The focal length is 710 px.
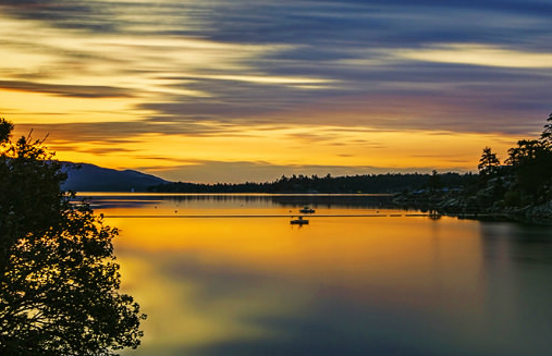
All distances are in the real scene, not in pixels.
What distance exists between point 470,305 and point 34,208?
30.0m

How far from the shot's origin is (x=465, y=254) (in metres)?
67.7

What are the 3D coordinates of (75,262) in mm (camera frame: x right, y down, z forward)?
(-4541, 1929, 16181)

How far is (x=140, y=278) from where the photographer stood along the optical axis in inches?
2106

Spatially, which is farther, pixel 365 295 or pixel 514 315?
pixel 365 295

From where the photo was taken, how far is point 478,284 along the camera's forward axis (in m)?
48.1

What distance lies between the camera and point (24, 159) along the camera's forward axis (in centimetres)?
1646

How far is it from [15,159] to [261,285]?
111 ft

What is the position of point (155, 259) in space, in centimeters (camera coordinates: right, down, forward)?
(-1105, 748, 6512)

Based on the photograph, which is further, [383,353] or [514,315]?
[514,315]

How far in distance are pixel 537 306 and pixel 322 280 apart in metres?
16.4

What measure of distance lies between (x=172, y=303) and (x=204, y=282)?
9.12 metres

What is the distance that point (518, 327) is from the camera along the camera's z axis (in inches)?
1324

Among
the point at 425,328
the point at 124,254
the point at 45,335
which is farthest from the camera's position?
the point at 124,254

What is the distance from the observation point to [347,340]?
31268mm

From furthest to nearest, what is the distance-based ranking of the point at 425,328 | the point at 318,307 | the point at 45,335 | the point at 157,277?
the point at 157,277 > the point at 318,307 > the point at 425,328 > the point at 45,335

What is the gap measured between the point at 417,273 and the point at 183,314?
74.1ft

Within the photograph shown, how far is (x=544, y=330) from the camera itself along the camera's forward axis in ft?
107

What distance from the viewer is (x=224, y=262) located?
62.1 m

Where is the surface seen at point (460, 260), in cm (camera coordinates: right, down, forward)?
(1634, 735, 6249)

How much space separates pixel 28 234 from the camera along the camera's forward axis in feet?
53.5

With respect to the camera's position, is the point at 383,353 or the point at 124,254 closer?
the point at 383,353

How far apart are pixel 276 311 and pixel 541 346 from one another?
14.8 m
